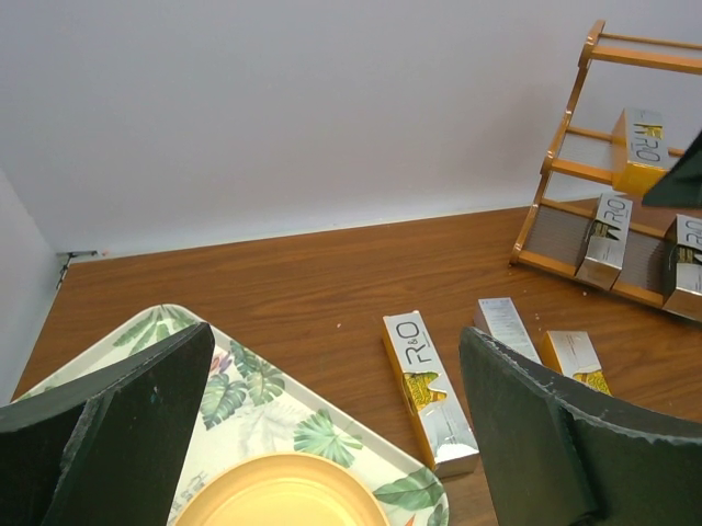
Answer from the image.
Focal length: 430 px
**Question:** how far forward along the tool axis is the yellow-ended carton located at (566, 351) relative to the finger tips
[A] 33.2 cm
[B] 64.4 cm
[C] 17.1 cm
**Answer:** [C] 17.1 cm

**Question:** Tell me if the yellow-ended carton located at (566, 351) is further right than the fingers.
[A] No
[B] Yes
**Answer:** [B] Yes

